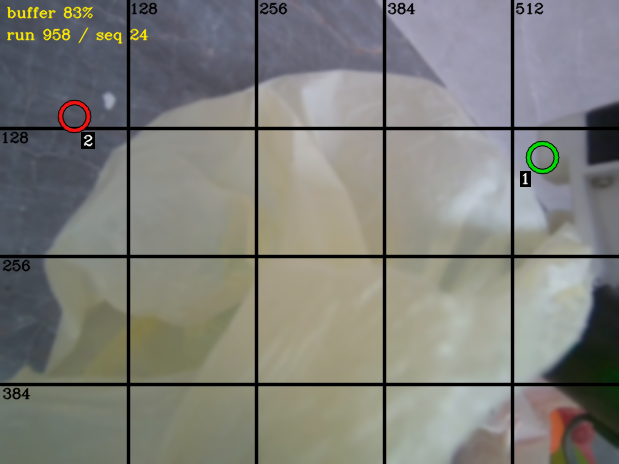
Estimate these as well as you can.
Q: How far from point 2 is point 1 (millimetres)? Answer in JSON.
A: {"answer_mm": 265}
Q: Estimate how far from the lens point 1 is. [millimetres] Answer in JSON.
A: {"answer_mm": 152}
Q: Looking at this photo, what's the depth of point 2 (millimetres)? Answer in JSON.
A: {"answer_mm": 138}
